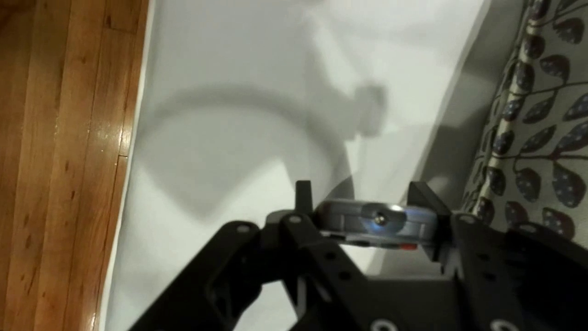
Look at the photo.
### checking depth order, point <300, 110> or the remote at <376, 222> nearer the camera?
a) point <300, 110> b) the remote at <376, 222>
b) the remote at <376, 222>

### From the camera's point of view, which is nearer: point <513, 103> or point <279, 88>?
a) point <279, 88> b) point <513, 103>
b) point <513, 103>

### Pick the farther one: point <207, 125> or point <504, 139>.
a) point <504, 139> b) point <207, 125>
b) point <207, 125>

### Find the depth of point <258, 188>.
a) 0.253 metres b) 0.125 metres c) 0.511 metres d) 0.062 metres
a) 0.253 metres

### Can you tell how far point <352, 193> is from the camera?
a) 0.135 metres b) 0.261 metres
b) 0.261 metres

